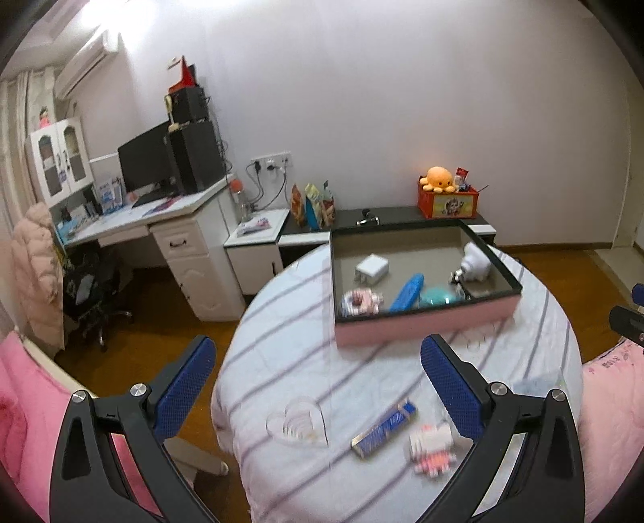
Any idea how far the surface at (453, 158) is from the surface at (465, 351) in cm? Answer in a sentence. The Euclidean distance from the surface at (453, 158) to the surface at (465, 351) measures 139.0 cm.
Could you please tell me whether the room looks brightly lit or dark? Brightly lit
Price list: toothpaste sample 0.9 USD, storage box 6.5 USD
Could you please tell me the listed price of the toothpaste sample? 0.9 USD
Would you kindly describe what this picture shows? A robot's grippers are at a round, cloth-covered table holding a pink and black box of small items, in a room with a white desk, a computer monitor and pink furnishings.
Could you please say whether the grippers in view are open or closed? Both grippers appear to be open.
